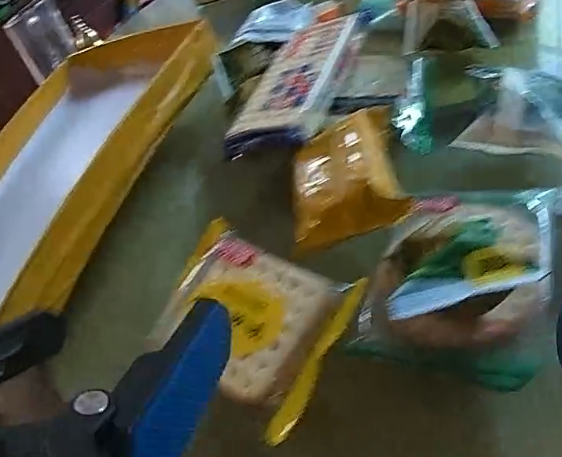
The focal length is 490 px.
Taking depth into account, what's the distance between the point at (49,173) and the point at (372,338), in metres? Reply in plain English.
The Euclidean distance from the point at (49,173) to the point at (372,338) measures 0.360 metres.
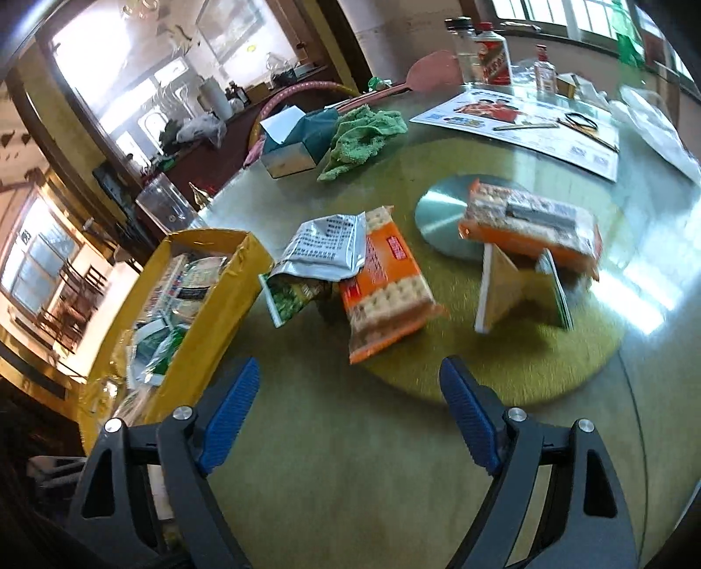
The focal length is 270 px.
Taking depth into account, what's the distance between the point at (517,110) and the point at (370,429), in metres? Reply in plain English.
The Euclidean distance from the point at (517,110) to the point at (370,429) measures 0.486 metres.
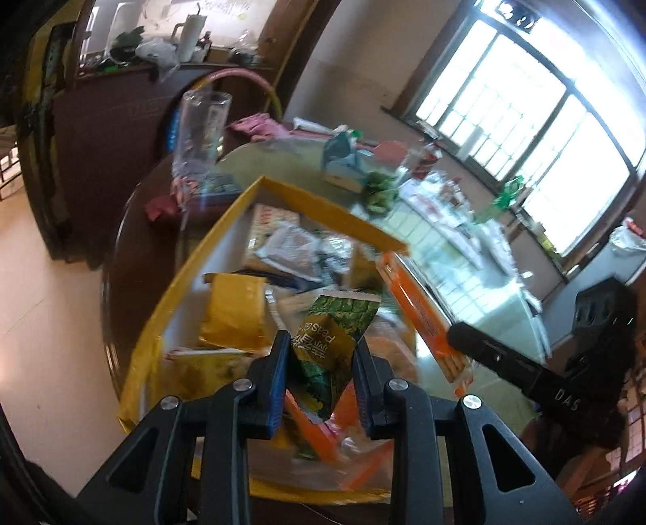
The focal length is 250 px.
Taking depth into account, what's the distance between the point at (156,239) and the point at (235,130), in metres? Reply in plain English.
The Euclidean distance from the point at (156,239) to the point at (235,130) measures 0.424 metres.
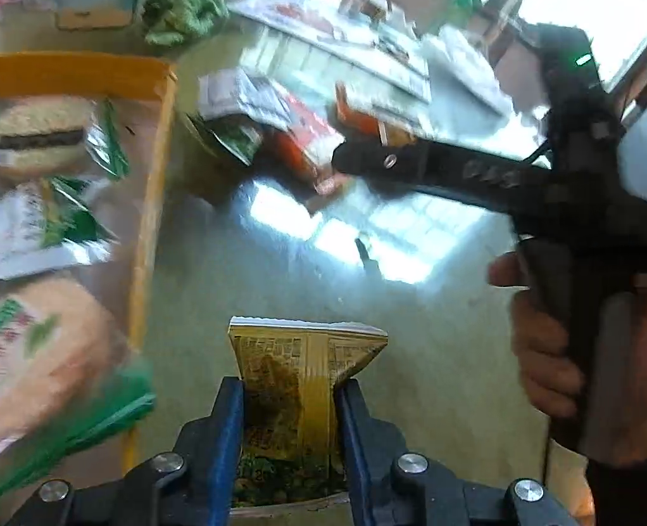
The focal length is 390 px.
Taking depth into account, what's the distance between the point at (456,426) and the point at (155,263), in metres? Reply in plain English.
The Euclidean distance from the point at (456,426) to the point at (155,263) measures 0.235 metres.
